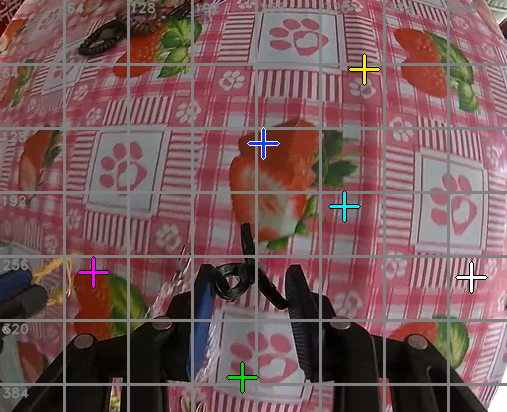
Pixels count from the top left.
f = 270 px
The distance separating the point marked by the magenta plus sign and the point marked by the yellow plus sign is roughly 27.2 centimetres.
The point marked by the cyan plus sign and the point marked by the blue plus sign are 6.9 centimetres apart.
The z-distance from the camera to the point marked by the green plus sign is 16.4 centimetres.
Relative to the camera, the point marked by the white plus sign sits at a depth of 14.8 centimetres.
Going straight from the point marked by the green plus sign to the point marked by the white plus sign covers 19.0 centimetres.
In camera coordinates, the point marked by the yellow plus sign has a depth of 17.3 centimetres.
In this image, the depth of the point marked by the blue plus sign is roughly 17.8 centimetres.
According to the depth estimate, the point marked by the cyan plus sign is 16.7 centimetres from the camera.
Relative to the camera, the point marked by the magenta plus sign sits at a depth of 18.7 centimetres.
